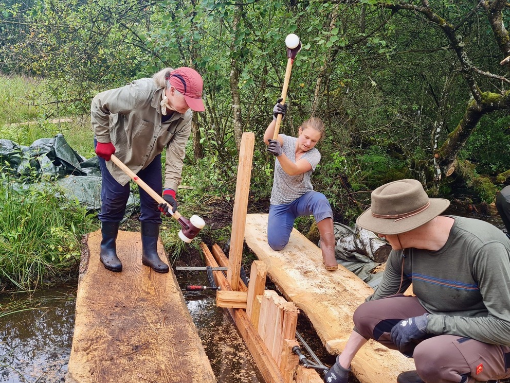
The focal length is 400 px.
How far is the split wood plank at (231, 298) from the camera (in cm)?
333.6
